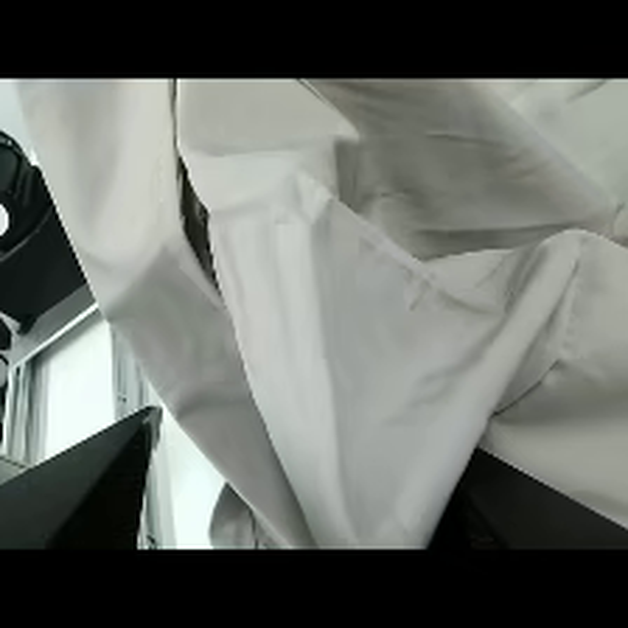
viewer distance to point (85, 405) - 22.8 inches
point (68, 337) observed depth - 25.7 inches
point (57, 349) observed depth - 25.8 inches
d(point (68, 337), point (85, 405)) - 4.1 inches
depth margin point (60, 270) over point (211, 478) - 8.2 inches
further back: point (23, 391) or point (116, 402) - point (23, 391)
